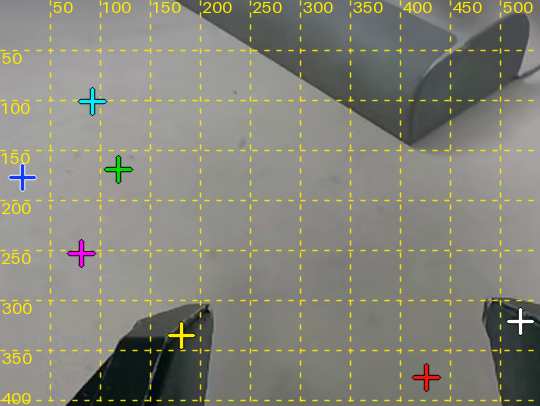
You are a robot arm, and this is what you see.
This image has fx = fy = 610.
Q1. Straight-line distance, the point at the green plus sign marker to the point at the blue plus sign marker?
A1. 1.1 inches

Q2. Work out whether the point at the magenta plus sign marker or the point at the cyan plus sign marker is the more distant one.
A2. The point at the cyan plus sign marker

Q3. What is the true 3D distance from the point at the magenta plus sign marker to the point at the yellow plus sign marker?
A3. 3.4 inches

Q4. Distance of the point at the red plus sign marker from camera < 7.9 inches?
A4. Yes

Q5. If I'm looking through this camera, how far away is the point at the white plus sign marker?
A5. 3.5 inches

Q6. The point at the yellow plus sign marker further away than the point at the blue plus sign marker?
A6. No

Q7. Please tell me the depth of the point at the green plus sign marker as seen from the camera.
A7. 7.2 inches

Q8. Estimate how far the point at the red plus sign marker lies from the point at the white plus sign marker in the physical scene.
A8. 1.9 inches

